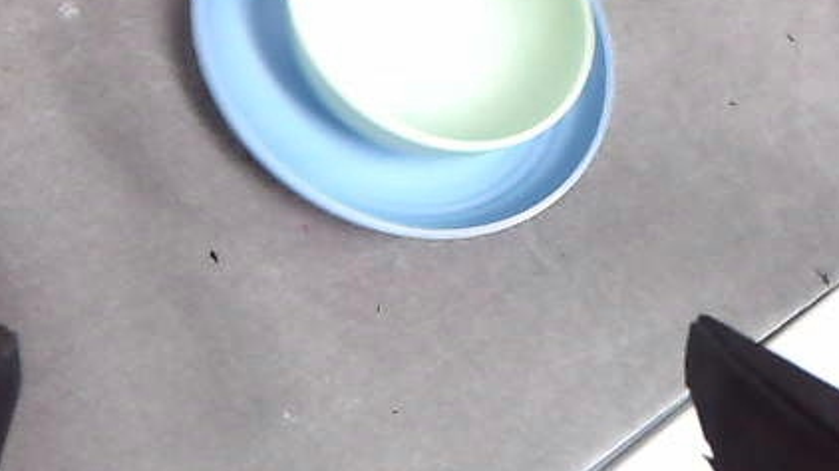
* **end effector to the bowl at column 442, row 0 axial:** 33.8 cm
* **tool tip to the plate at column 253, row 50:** 29.2 cm
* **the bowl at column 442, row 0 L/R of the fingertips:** Right
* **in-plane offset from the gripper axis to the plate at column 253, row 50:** Left: 4.8 cm, down: 3.7 cm
